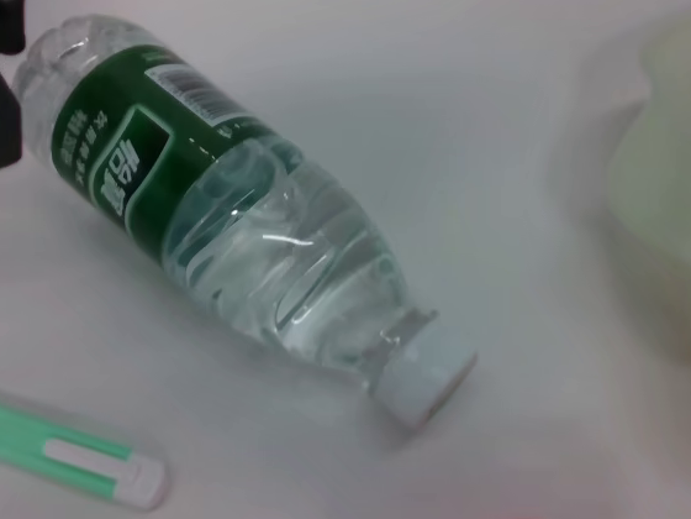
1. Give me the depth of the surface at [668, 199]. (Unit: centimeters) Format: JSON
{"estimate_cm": 25.0}
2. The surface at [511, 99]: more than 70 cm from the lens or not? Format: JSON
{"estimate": false}
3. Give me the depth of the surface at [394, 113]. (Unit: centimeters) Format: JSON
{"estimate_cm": 31.9}
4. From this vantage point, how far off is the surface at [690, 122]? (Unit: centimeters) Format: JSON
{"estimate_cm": 27.8}
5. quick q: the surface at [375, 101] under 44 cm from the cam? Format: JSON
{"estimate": true}
